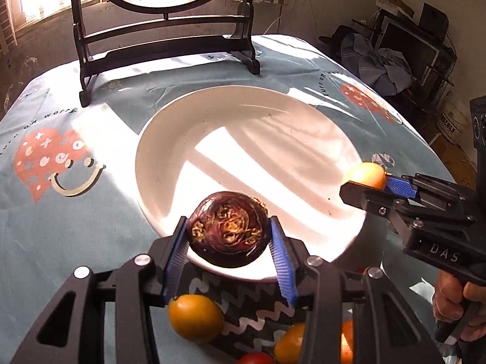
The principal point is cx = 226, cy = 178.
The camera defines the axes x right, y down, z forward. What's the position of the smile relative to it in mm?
[-175, 28, 192]
